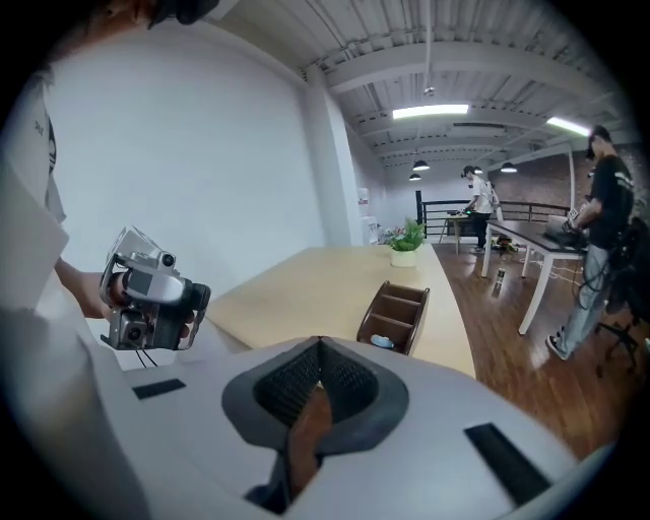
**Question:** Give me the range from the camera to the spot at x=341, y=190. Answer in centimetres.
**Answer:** 153.4 cm

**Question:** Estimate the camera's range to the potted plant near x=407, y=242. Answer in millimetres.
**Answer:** 605 mm

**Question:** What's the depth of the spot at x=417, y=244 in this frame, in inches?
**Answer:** 23.5 in

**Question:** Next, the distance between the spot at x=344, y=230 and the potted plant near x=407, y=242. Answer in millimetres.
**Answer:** 975 mm

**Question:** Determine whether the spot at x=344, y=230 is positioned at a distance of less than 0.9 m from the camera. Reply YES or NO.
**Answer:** NO

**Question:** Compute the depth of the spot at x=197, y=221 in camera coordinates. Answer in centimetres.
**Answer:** 71.8 cm

